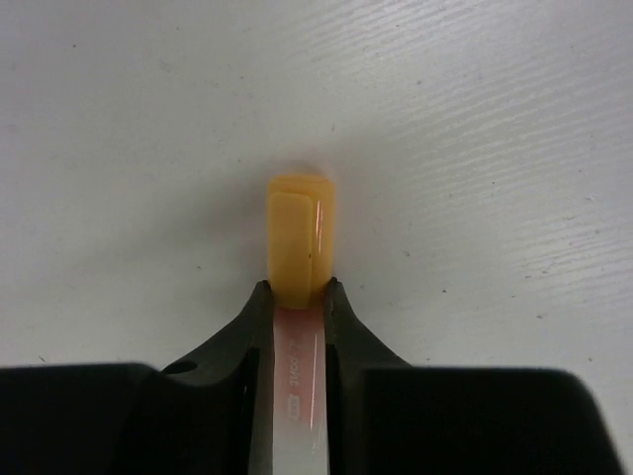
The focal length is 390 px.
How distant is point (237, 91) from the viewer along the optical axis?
0.432ft

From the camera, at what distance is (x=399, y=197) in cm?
13.8

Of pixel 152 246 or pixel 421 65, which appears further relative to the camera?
pixel 152 246

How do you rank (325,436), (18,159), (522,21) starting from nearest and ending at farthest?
(522,21)
(18,159)
(325,436)

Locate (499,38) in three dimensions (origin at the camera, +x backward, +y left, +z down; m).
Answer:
(-0.119, -0.056, -0.062)

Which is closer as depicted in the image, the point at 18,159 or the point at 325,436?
the point at 18,159

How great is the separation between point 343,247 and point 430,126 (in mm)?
52

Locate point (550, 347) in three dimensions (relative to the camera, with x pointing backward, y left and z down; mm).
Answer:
(-151, -91, 42)

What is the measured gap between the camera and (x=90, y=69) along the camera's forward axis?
13.4 cm

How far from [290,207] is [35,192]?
10.4 centimetres

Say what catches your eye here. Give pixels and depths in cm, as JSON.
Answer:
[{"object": "pink-orange marker", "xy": [300, 242], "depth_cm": 13.2}]

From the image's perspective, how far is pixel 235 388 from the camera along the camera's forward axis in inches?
2.81

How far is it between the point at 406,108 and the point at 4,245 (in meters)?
0.168

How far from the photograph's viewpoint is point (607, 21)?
11.5 centimetres

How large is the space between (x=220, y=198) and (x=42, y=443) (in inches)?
4.69

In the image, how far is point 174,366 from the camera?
75 millimetres

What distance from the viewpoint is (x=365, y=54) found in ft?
0.408

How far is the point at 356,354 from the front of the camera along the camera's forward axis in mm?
80
